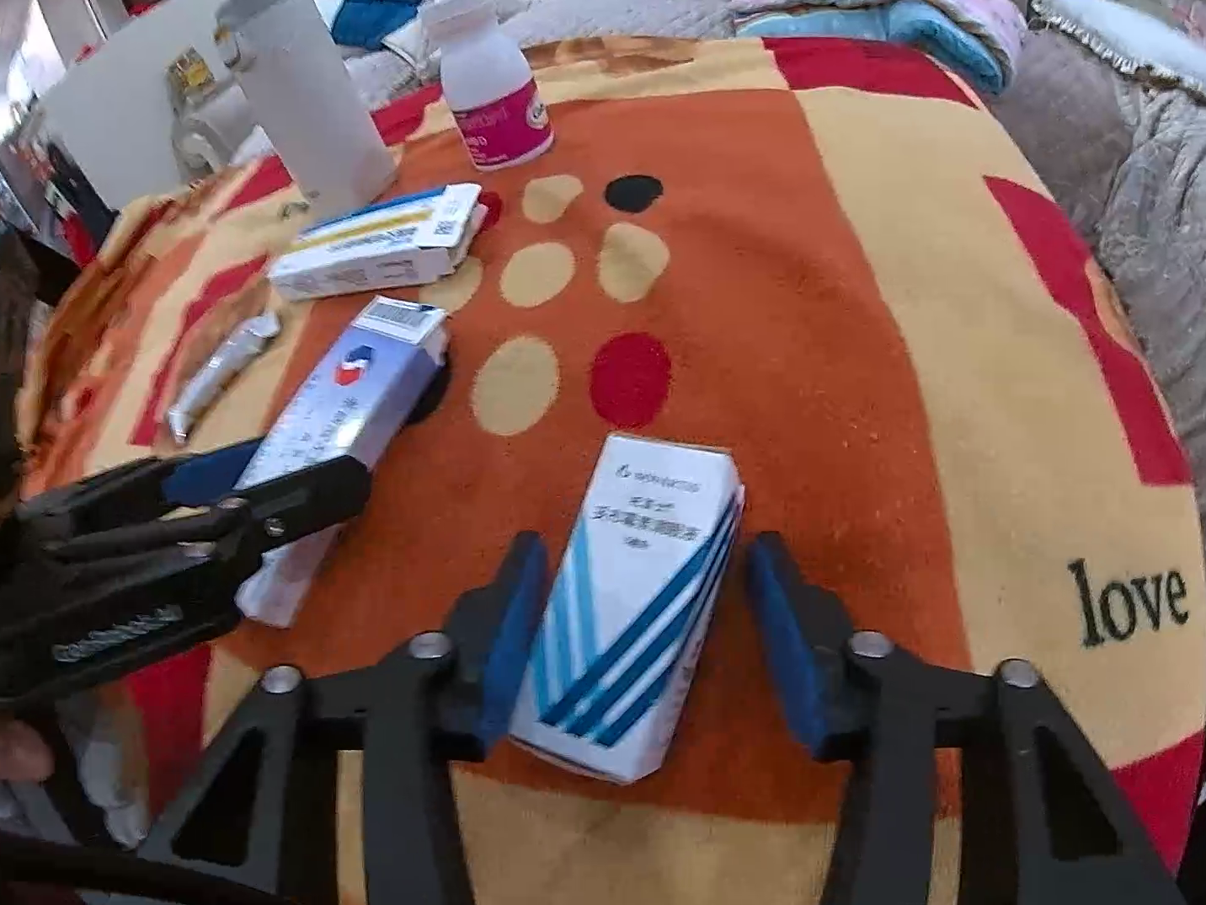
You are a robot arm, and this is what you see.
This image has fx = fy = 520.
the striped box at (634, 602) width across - 3.4 cm
